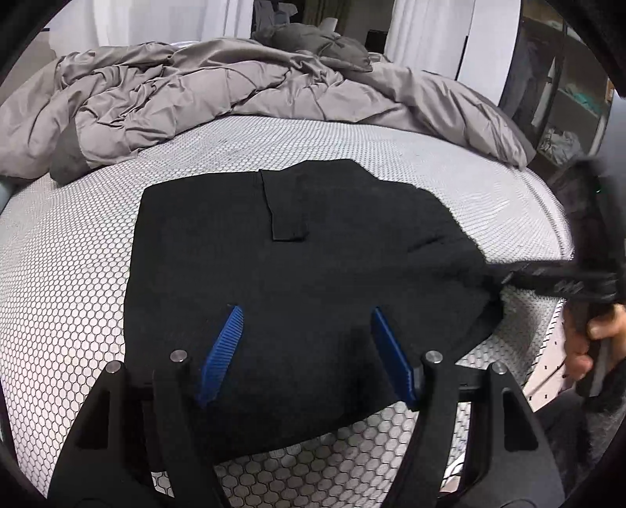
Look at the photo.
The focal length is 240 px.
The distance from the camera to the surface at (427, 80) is 0.55 meters.
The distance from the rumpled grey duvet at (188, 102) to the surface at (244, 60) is 0.26 meters.
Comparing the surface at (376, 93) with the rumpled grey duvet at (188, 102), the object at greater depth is the surface at (376, 93).
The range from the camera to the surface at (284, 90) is 0.59 meters.
